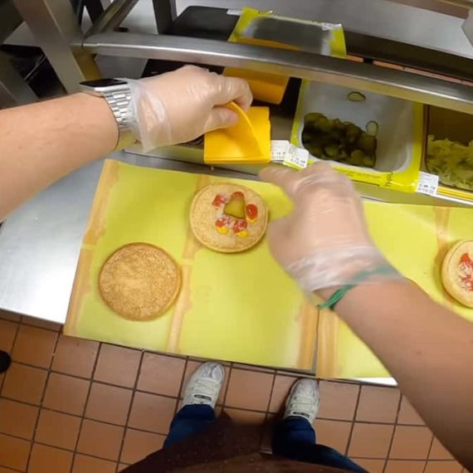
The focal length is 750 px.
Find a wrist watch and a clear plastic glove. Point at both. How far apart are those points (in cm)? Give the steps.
Wrist watch: at (116, 105), depth ≈ 83.3 cm
Clear plastic glove: at (324, 231), depth ≈ 77.6 cm
Gap across the image ≈ 26.3 cm
Depth gap = 83.3 - 77.6 = 5.7 cm
Straight-line distance = sqrt(gap across the image^2 + depth gap^2) = sqrt(26.3^2 + 5.7^2) = 26.9 cm
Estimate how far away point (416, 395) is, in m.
0.69
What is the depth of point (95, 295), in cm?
97.8
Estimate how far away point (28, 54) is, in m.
1.05
